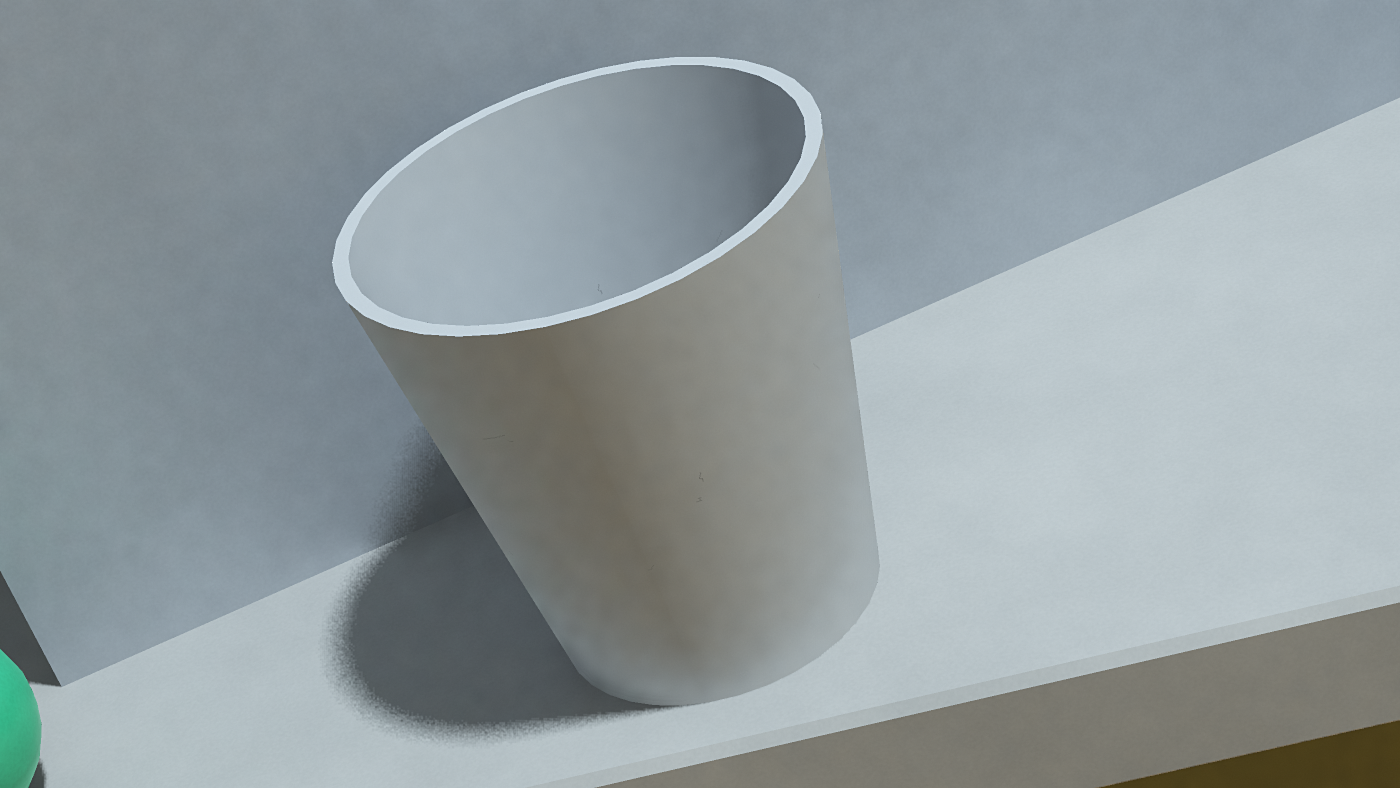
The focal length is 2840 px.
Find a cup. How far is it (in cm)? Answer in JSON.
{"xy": [653, 399], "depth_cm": 47.2}
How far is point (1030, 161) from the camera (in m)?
0.60
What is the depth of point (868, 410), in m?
0.58
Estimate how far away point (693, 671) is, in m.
0.51
